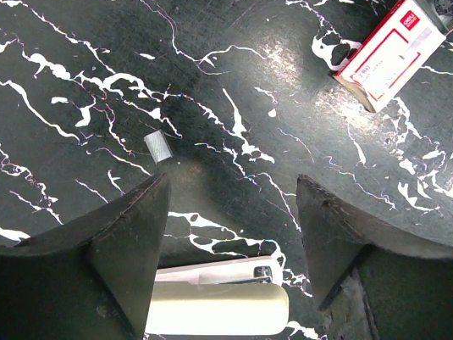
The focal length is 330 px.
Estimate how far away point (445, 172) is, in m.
0.251
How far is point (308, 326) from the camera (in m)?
0.271
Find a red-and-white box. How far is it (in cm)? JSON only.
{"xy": [406, 36], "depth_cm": 21.9}
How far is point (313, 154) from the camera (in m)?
0.244
